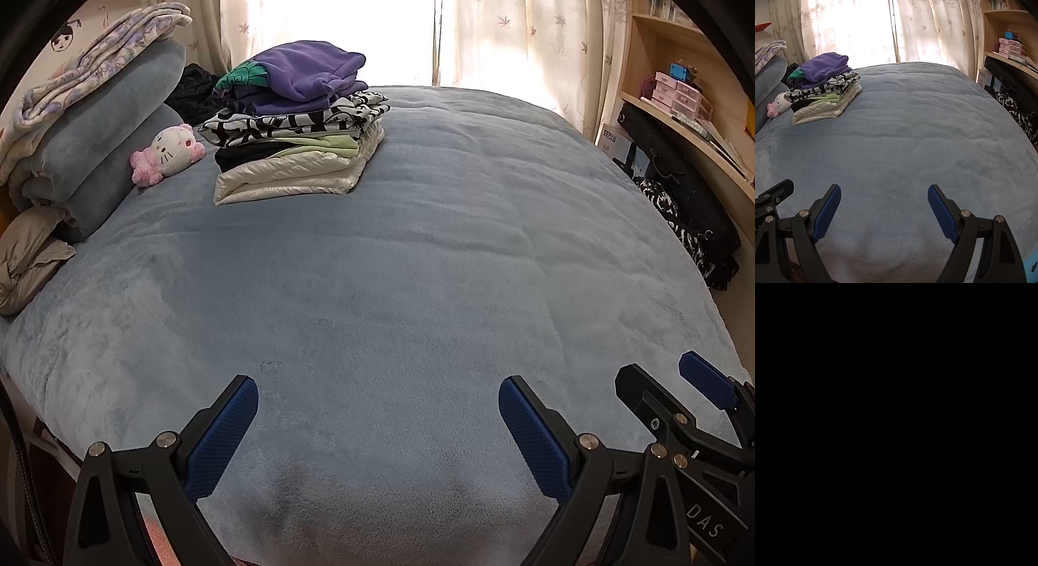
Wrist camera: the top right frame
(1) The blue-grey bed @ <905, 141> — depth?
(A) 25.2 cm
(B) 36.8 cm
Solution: B
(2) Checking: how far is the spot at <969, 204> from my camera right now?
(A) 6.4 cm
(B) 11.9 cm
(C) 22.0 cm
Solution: C
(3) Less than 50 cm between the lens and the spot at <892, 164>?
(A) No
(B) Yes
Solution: B
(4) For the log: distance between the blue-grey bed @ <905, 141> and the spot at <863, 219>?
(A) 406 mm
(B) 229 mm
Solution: B
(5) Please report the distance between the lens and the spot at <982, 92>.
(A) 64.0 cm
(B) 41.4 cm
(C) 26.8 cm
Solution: A
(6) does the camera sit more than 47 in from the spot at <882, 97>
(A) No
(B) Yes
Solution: A
